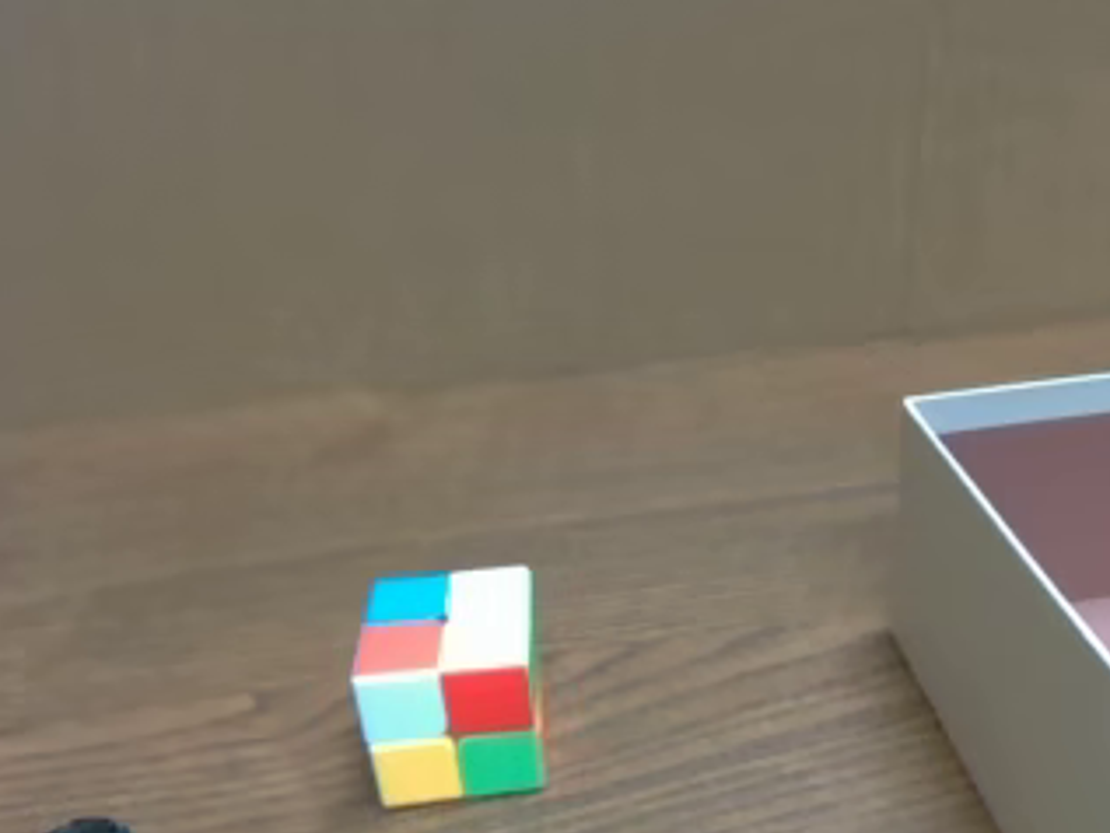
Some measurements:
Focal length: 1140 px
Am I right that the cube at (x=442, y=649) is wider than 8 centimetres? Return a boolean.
False

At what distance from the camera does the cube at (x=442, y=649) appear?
Roughly 32.3 centimetres

